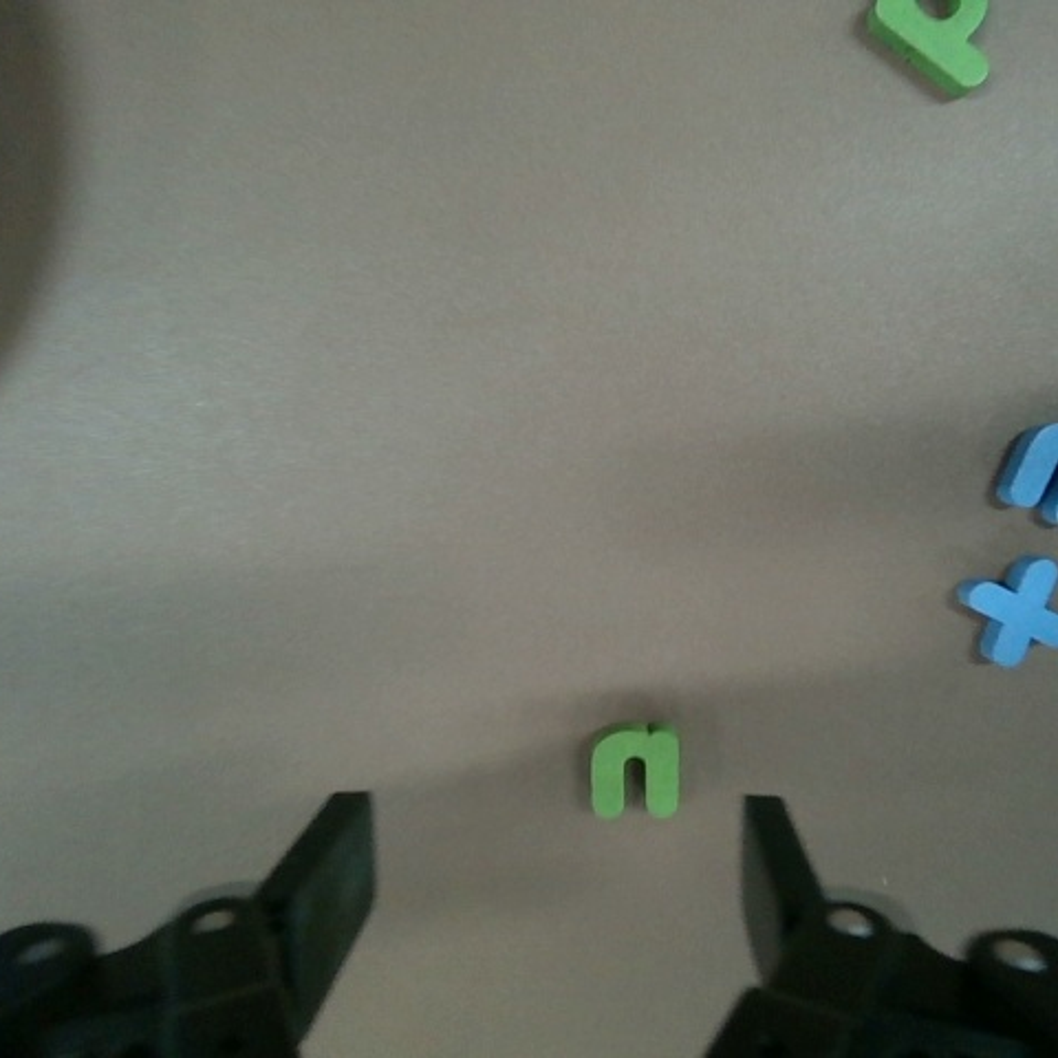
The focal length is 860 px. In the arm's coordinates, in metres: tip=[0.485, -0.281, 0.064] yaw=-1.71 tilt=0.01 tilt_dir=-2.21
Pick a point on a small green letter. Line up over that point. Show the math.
Small green letter: pixel (653, 743)
Where the gripper would land: (568, 742)
Offset right in the image ≈ 0.023 m
Offset up in the image ≈ 0.001 m
Image right, in the arm's axes = (cos(yaw), sin(yaw)) = (cos(-1.71), sin(-1.71)) = (-0.139, -0.990)
Image up, in the arm's axes = (-sin(yaw), cos(yaw)) = (0.990, -0.139)
Move = offset right * image right + offset up * image up = 0.023 * (-0.139, -0.990) + 0.001 * (0.990, -0.139) = (-0.002, -0.023) m
Goal = tip + move = (0.485, -0.281) + (-0.002, -0.023) = (0.483, -0.304) m
Distance to move = sqrt((-0.002)^2 + (-0.023)^2) = 0.023 m
Already lined up (within 0.02 m)? 0.023 >= 0.02, so no
